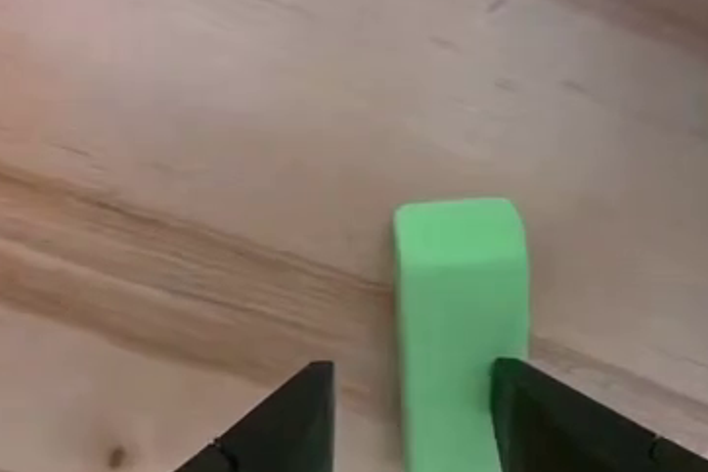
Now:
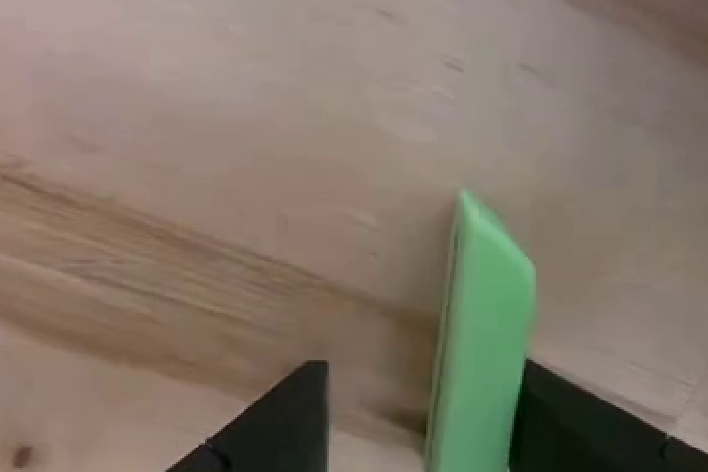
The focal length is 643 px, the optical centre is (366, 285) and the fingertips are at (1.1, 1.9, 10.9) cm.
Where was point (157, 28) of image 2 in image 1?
[233, 63]
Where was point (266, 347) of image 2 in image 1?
[333, 351]
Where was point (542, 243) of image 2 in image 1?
[584, 248]
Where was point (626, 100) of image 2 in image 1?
[667, 111]
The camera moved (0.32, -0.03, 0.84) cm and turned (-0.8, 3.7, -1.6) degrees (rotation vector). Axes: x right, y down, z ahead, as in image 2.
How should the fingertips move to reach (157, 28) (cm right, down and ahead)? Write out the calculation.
Same point in image 1: (233, 63)
Lens distortion: small
Without the rotation = (233, 63) rotated by (0.8, -3.7, 1.6) degrees = (195, 45)
Parallax in x = 195 - 157 = 38 px
Pixels from centre = 195 - 366 = -171 px
Depth = (focal length × move right - pixels from centre × move ahead) / parallax = (643 × 0.32 - (-171) × 0.84) / 38 = (205.76 - (-143.64)) / 38 = 349.4 / 38 = 9.2 cm
Right of the camera = (x - centre x) × depth / focal length = (157 - 366) × 9.2 / 643 = -3.0 cm
Down from the camera = (y - centre y) × depth / focal length = (28 - 285) × 9.2 / 643 = -3.7 cm
From the fingertips = (right, down, depth) - fingertips = (-3.0, -3.7, 9.2) - (1.1, 1.9, 10.9) = (-4.1, -5.6, -1.7) cm
Would closing now pinch that exact spot? no
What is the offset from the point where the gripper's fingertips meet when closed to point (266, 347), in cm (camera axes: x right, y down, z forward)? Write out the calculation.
Same point in image 1: (333, 351)
Lens distortion: small
Without the rotation = (333, 351) rotated by (0.8, -3.7, 1.6) degrees = (290, 341)
Parallax in x = 290 - 266 = 24 px
Pixels from centre = 290 - 366 = -76 px
Depth = (focal length × move right - pixels from centre × move ahead) / parallax = (643 × 0.32 - (-76) × 0.84) / 24 = (205.76 - (-63.84)) / 24 = 269.6 / 24 = 11.2 cm
Right of the camera = (x - centre x) × depth / focal length = (266 - 366) × 11.2 / 643 = -1.7 cm
Down from the camera = (y - centre y) × depth / focal length = (347 - 285) × 11.2 / 643 = 1.1 cm
From the fingertips = (right, down, depth) - fingertips = (-1.7, 1.1, 11.2) - (1.1, 1.9, 10.9) = (-2.8, -0.8, 0.3) cm
Would closing now pinch that exact spot? maybe
